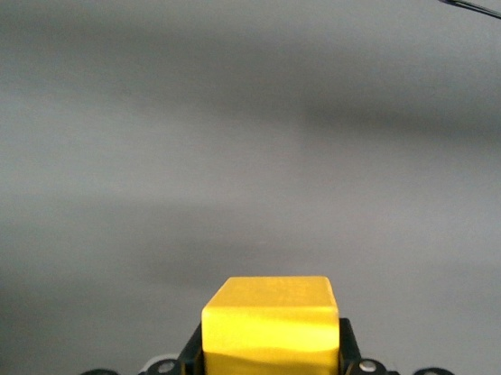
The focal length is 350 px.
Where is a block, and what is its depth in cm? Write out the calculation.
Location: (269, 326)
Edge pixels: (204, 354), (338, 354)
Apparent size = 338 - 204 = 134 px
Physical size: about 4.7 cm
Depth = focal length * physical size / apparent size = 350 * 4.7 / 134 = 12.3 cm
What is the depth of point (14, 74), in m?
0.397
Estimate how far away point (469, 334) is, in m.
0.440
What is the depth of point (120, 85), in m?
0.396
